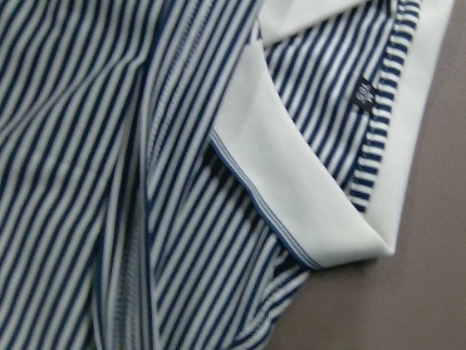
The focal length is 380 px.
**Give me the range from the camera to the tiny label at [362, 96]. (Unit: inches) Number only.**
8

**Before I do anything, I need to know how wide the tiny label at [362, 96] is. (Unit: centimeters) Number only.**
1

